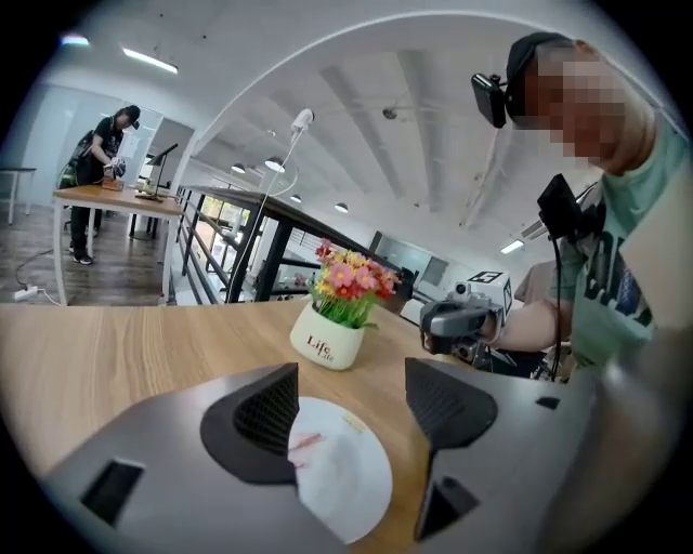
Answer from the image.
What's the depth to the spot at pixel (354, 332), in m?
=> 0.261 meters
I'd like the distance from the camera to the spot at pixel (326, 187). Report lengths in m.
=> 7.580 meters
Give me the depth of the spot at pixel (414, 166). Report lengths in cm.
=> 379.9 centimeters
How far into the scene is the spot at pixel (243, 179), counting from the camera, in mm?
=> 5762 millimeters
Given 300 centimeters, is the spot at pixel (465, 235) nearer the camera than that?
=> No
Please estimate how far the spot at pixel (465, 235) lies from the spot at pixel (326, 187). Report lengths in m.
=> 6.673 meters
